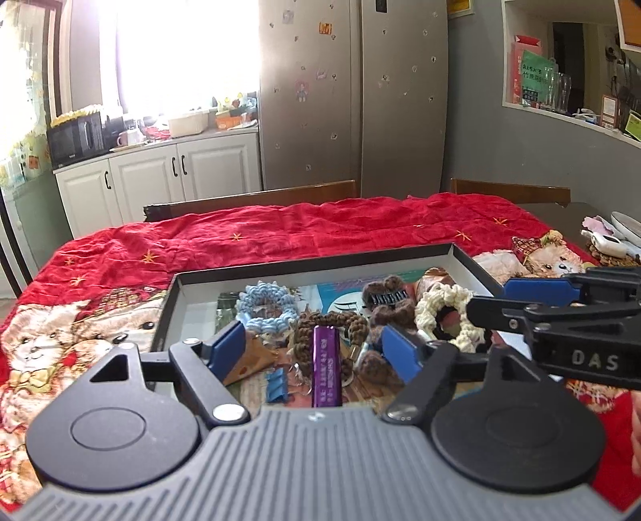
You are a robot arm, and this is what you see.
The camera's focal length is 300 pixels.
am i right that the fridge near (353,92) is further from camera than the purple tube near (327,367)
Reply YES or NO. YES
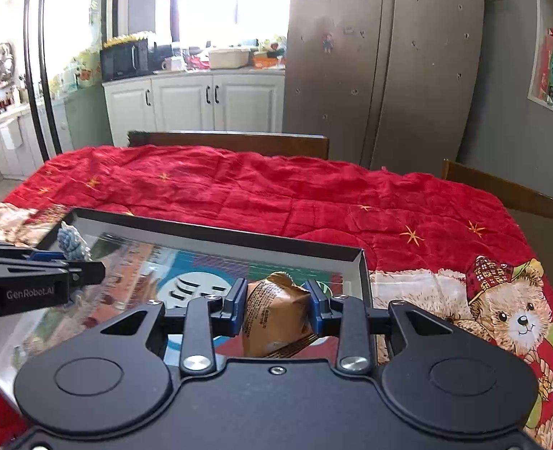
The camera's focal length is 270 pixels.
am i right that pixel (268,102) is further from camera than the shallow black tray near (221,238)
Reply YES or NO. YES
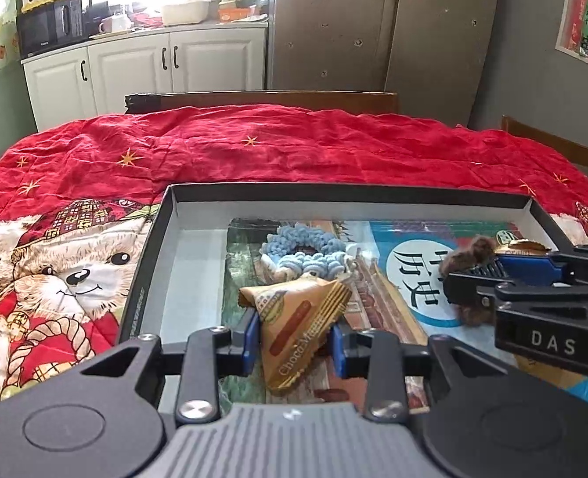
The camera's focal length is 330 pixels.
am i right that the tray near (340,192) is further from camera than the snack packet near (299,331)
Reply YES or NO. YES
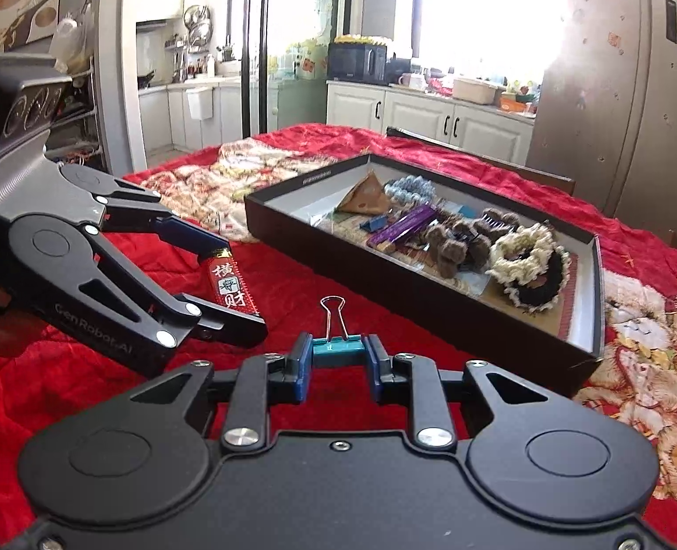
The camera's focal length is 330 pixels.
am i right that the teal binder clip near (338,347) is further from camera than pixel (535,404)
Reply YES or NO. YES
